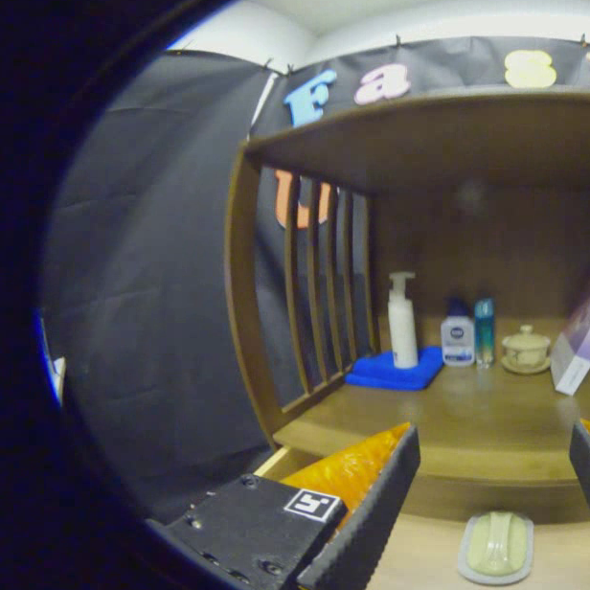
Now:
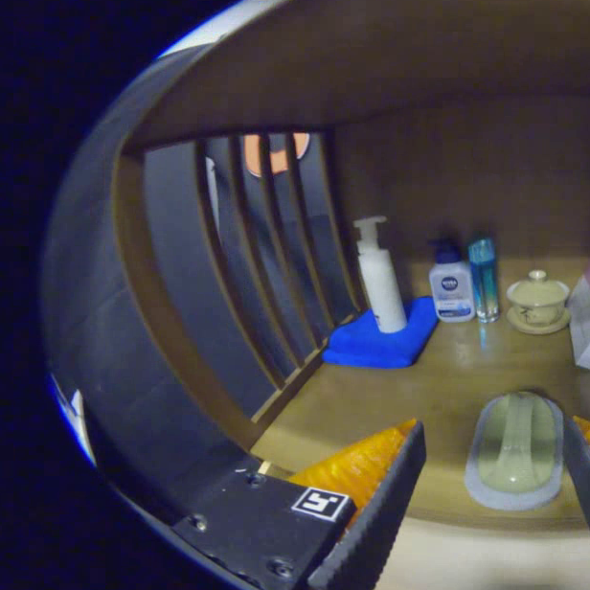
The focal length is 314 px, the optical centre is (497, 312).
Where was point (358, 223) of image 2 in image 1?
[392, 275]
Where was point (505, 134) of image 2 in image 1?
[508, 221]
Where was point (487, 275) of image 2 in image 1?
[487, 330]
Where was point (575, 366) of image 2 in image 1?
[554, 394]
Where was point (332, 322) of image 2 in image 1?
[356, 354]
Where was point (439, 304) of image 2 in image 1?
[446, 349]
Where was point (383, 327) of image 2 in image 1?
[398, 362]
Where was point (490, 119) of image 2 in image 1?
[498, 208]
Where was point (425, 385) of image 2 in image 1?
[429, 407]
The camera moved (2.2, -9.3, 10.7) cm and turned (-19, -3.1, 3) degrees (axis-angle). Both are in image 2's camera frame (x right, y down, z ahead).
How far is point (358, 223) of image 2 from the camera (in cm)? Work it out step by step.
In image 1: (392, 275)
Lens distortion: too large to triangulate
Estimated depth: about 36.5 cm
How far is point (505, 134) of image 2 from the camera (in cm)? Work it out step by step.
In image 1: (508, 221)
Lens distortion: too large to triangulate
Estimated depth: about 35.2 cm
